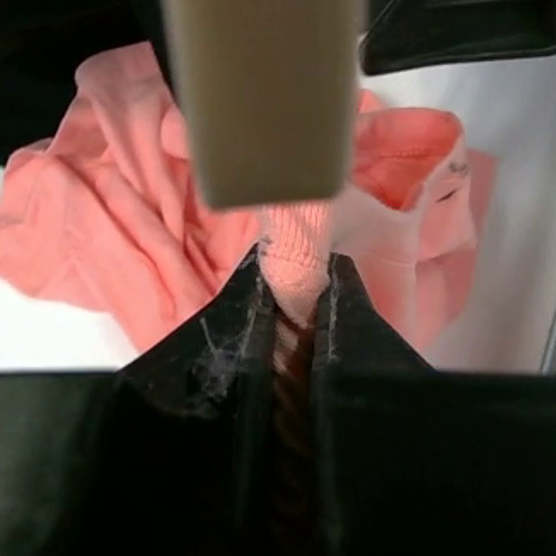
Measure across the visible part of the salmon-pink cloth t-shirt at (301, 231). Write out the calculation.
Physical span ≈ 34.9 cm
Edge pixels: (8, 168), (473, 268)
Span in pixels = √((473 − 8)² + (268 − 168)²) = 476 px
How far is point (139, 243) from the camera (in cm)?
44.5
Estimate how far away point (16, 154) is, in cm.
49.6
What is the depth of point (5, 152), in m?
0.516
